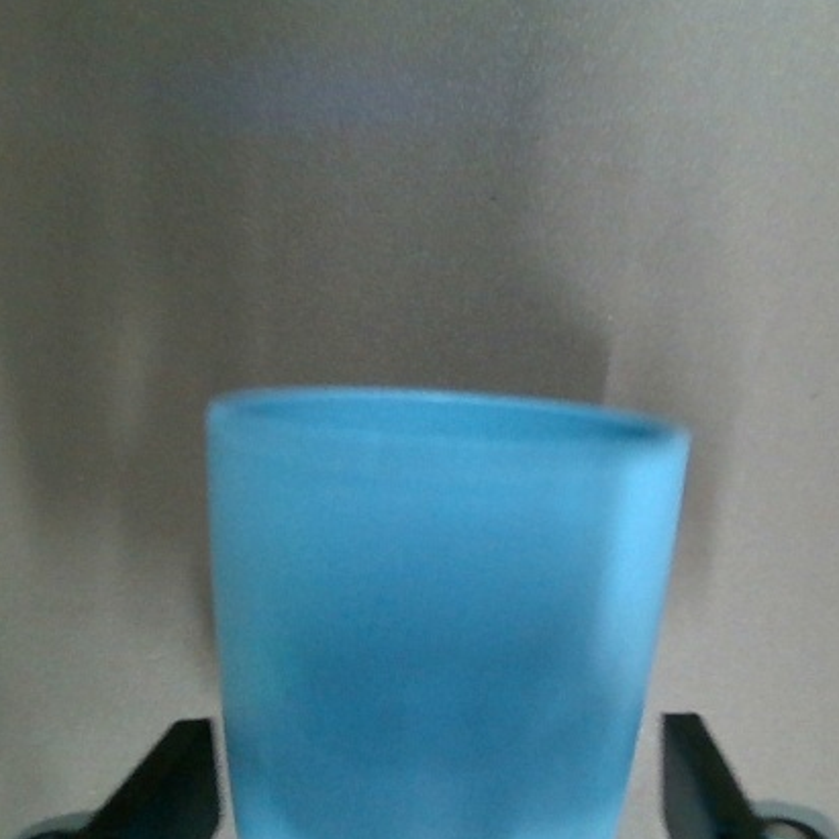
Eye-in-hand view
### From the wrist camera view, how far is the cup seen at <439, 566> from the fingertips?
around 7.1 centimetres

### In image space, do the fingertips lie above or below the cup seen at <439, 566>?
below

